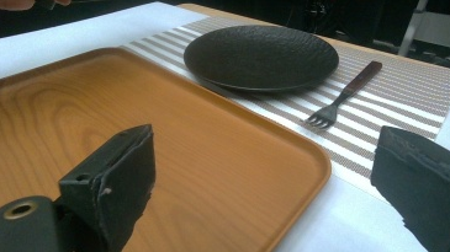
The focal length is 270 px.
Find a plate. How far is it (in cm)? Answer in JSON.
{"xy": [259, 58], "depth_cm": 38.7}
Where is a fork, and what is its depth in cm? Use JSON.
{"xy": [344, 95], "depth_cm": 31.4}
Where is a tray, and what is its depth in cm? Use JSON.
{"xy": [162, 150], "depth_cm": 24.8}
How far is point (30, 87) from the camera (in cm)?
33.7
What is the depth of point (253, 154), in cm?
24.2
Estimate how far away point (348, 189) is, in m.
0.213
